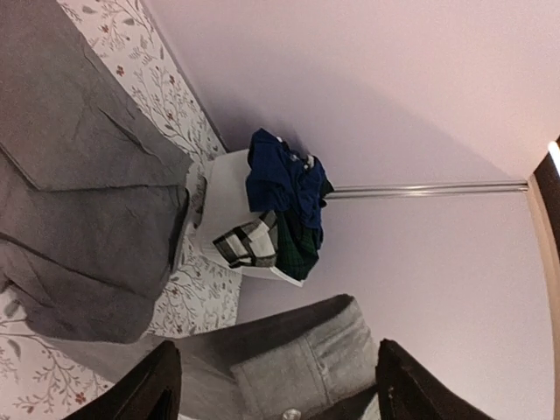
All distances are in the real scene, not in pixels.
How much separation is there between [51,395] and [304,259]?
479 mm

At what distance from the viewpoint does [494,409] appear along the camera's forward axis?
0.514 m

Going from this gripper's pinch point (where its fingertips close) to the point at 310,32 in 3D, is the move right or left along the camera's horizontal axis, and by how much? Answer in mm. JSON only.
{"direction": "right", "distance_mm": 59}

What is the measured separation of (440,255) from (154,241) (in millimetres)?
748

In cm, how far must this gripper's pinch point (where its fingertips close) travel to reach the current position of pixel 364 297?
74.5

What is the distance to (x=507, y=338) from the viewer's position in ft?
1.959

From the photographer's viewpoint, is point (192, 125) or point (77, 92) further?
point (192, 125)

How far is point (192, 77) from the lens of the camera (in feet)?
1.914

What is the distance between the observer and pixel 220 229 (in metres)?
0.560

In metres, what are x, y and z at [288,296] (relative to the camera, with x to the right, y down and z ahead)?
(0.031, 0.257, 0.826)

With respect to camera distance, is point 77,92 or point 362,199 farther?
point 362,199

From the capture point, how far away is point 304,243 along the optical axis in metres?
0.590

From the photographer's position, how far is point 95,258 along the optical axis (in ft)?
1.071

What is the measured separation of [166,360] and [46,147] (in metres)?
0.302

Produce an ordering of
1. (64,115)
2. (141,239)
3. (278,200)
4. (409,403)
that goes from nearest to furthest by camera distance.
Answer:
(409,403)
(64,115)
(141,239)
(278,200)

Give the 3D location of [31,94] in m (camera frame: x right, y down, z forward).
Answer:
(-0.271, -0.123, 0.236)

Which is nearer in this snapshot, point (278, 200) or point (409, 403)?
point (409, 403)

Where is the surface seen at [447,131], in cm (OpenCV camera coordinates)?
(42.5, -18.6, 64.9)

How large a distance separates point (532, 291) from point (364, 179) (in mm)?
637

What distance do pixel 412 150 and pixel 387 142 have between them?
80 mm

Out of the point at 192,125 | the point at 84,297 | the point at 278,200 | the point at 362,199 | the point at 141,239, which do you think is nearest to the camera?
the point at 84,297

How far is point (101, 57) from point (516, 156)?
1008 millimetres

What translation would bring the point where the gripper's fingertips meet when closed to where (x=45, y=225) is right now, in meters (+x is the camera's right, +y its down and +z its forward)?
(-0.254, -0.031, 0.165)

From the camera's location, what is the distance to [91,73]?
31.5cm

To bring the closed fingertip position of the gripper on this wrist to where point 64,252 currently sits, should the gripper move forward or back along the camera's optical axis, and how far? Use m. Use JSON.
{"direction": "forward", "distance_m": 0.188}

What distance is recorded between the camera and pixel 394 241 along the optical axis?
82.9 cm

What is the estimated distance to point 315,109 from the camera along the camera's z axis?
0.645 meters
